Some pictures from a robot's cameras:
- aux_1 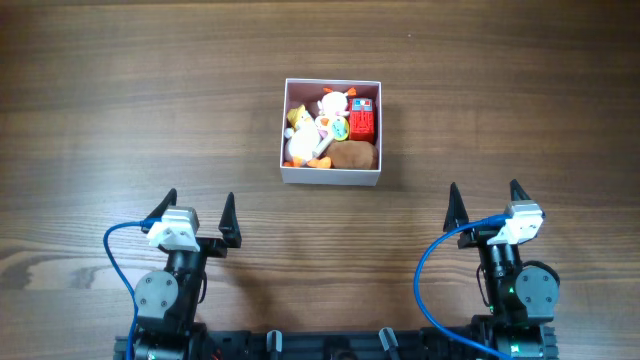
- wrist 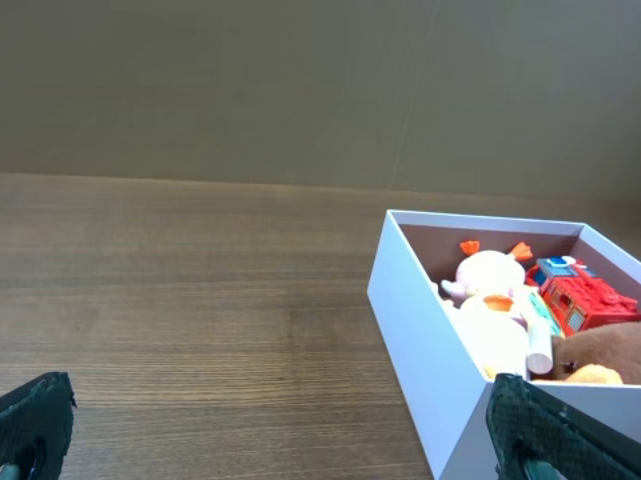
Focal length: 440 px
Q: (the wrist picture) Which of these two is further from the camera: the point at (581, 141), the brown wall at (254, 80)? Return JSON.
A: {"answer": "point at (581, 141)"}
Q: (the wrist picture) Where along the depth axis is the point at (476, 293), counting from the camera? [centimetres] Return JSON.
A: {"answer_cm": 36.8}
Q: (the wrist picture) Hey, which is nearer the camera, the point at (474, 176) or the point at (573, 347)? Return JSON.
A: {"answer": "point at (573, 347)"}
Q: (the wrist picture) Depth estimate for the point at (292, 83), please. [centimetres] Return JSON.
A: {"answer_cm": 56.4}
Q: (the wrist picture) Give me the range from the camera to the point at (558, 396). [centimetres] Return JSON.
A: {"answer_cm": 22.6}
